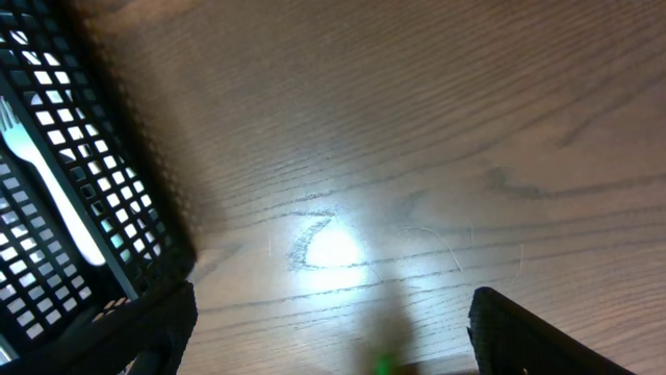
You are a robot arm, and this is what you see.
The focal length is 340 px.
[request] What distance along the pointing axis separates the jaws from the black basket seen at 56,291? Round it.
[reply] 14 centimeters.
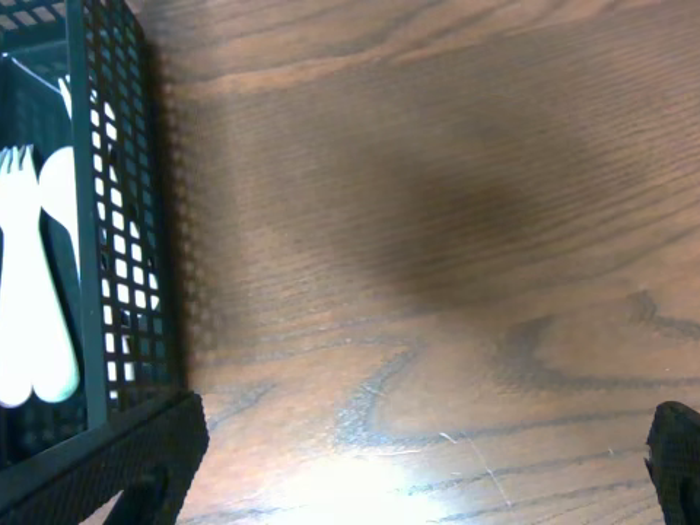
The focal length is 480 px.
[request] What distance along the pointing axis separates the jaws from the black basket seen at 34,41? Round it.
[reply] 27 centimeters.
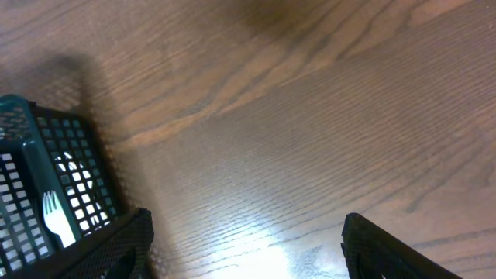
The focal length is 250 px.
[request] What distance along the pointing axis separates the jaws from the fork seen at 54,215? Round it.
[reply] 16 centimeters.
